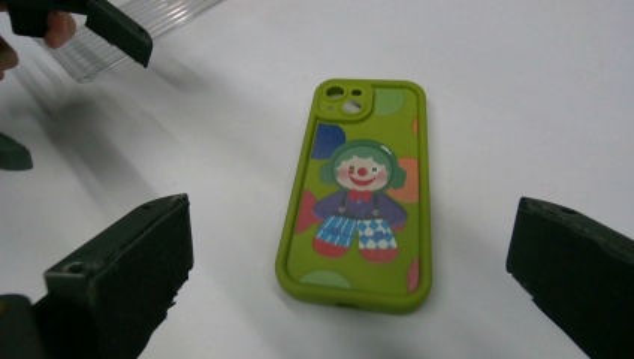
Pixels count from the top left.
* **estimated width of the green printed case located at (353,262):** 7.4 centimetres
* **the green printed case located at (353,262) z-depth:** 15.8 centimetres
